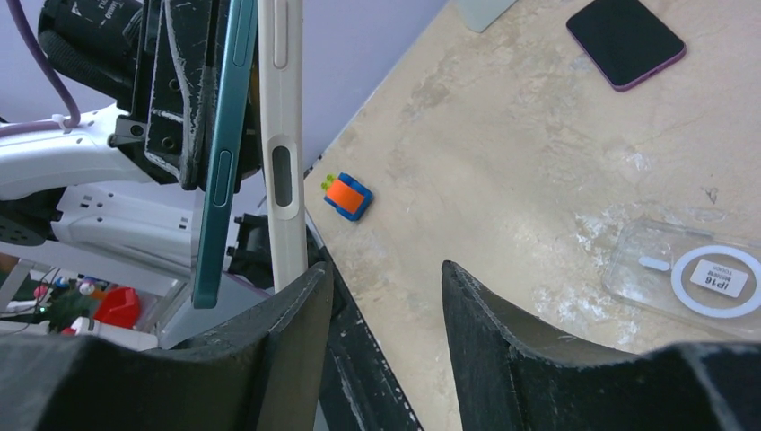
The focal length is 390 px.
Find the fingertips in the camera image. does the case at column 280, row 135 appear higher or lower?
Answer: Higher.
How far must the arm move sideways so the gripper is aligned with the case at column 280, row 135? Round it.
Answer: Left 3 cm.
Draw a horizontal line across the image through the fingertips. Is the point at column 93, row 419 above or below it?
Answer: Below.
